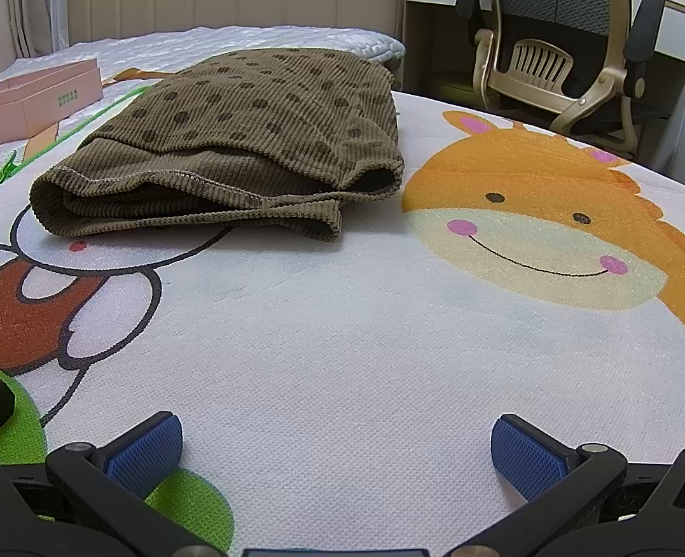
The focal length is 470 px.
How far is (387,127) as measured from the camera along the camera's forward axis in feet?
1.038

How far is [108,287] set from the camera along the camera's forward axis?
0.715 feet

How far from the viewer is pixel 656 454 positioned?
0.139 metres

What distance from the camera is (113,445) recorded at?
9.6 centimetres

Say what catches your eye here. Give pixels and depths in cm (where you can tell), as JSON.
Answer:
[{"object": "mat", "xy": [360, 333], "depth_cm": 19.5}, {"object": "pink box", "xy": [18, 105], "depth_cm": 45.2}, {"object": "mesh-backed chair", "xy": [558, 9]}]

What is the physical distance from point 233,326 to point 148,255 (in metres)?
0.079

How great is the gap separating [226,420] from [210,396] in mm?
13

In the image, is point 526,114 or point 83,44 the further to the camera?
point 83,44

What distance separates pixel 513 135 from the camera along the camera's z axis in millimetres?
392

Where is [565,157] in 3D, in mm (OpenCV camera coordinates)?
(186, -104, 362)

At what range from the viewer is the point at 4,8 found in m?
1.886

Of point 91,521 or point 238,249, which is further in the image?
point 238,249

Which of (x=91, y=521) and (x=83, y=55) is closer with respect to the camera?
(x=91, y=521)

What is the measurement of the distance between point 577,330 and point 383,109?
20.8cm

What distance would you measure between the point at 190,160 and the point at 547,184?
24.8 cm

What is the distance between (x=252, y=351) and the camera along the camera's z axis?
0.186 m

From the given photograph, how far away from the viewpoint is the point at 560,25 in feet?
3.758

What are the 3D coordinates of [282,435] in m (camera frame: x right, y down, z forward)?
(-0.020, 0.052, 0.153)
